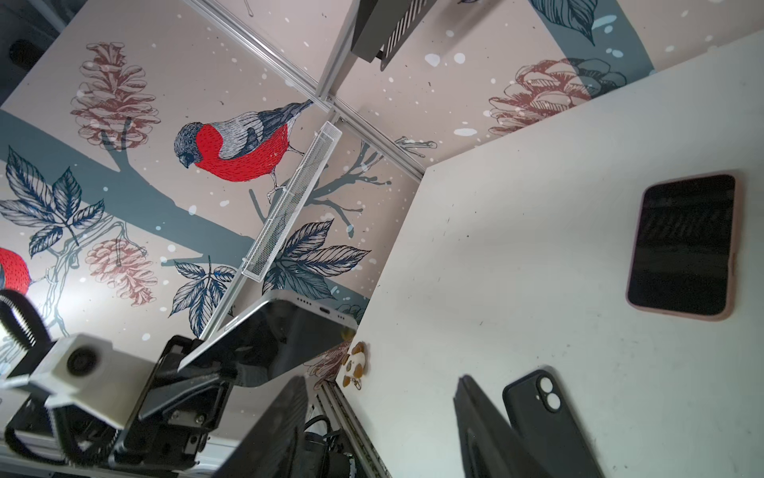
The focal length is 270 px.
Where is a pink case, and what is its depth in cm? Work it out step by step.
Pixel: (682, 248)
Opposite edges: (678, 315), (690, 178)
Size in the image = √((690 − 678)² + (315 − 178)²) = 138 px
Actual size ≈ 14.8 cm
Depth = focal length × actual size ÷ size in the image = 270 × 14.8 ÷ 138 = 29.0 cm
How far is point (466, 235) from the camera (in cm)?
59.6
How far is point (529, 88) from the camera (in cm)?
53.5
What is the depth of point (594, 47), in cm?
42.8
